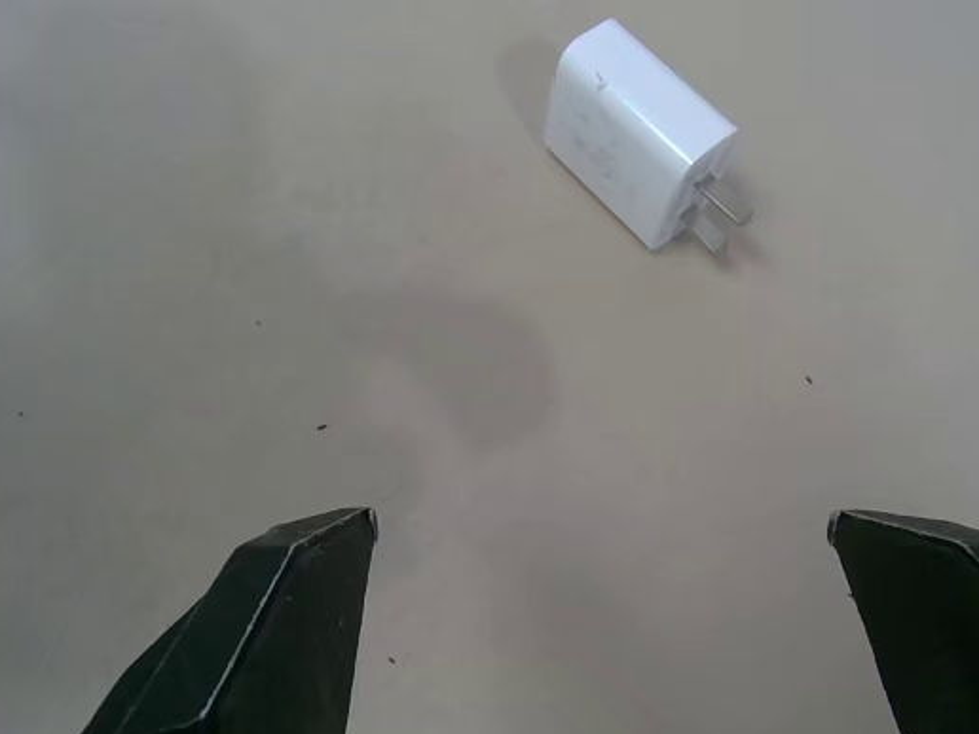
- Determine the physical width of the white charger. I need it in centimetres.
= 3.8
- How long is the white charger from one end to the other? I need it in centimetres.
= 6.5
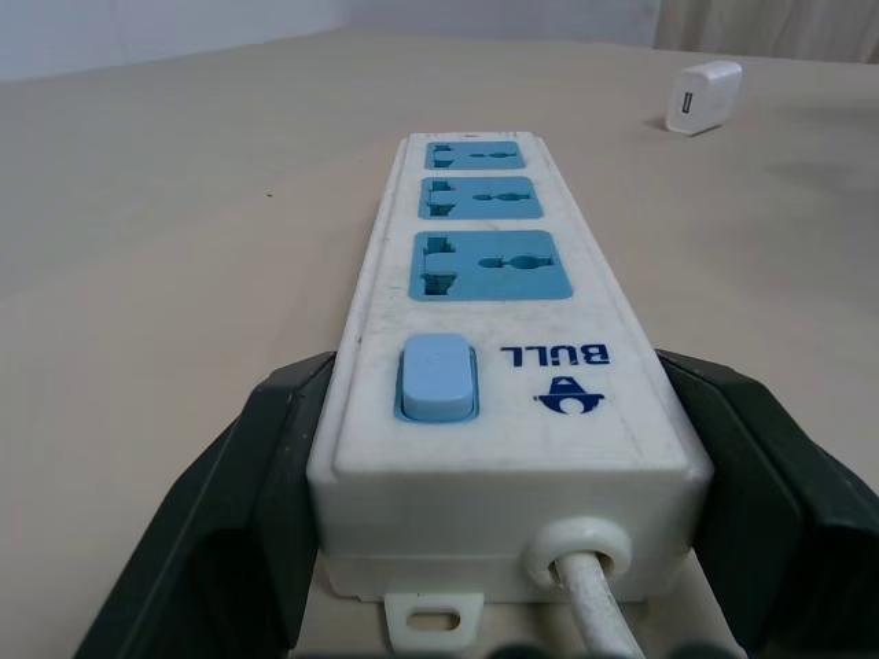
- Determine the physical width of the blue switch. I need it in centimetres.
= 1.2
